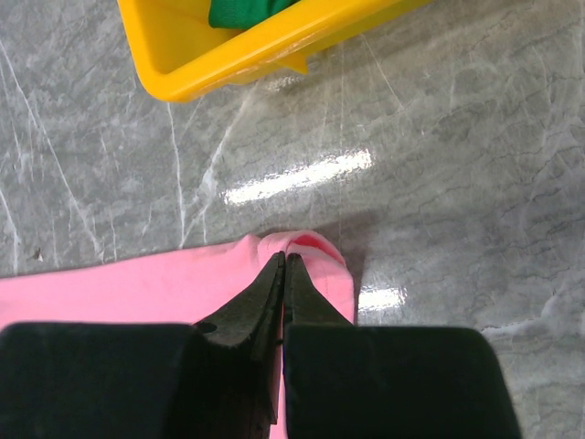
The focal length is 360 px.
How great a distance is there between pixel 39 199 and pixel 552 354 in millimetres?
406

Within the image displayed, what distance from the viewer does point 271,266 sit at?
125 mm

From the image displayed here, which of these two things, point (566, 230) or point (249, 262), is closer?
point (566, 230)

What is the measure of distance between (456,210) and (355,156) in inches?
2.28

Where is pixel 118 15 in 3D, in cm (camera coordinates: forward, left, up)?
(24.8, 12.7, 14.1)

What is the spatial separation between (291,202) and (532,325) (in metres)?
0.138

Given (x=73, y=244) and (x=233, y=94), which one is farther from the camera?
(x=73, y=244)

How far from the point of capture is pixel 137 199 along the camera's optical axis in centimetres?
27.3

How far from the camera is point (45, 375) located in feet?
0.102

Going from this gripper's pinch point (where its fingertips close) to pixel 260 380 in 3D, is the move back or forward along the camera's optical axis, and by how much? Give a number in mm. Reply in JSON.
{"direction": "back", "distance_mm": 90}

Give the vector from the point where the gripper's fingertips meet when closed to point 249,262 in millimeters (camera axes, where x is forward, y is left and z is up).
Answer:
(80, 26, -10)

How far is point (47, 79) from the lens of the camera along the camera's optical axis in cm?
29.6

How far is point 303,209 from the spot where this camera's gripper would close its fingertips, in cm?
6.7

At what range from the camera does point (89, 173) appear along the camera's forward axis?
0.293 meters

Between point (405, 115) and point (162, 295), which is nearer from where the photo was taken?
point (405, 115)

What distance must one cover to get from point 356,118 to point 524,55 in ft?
0.253

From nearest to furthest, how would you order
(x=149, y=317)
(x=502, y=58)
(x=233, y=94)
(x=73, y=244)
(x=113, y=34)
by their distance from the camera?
(x=502, y=58)
(x=233, y=94)
(x=113, y=34)
(x=149, y=317)
(x=73, y=244)

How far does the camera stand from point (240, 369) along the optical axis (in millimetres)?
50

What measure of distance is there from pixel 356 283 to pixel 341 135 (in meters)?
0.083

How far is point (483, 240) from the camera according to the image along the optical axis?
171 mm

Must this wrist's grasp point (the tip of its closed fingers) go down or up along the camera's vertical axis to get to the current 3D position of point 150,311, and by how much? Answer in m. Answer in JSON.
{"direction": "down", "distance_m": 0.056}

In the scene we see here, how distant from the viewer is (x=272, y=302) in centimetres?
9.4

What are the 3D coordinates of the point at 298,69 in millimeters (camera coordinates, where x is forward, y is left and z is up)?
(172, 1, 71)

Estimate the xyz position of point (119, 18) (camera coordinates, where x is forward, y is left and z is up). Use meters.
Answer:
(0.248, 0.126, 0.139)

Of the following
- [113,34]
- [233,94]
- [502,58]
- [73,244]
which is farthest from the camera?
[73,244]

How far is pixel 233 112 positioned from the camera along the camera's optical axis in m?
0.221

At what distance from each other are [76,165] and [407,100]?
10.63 inches
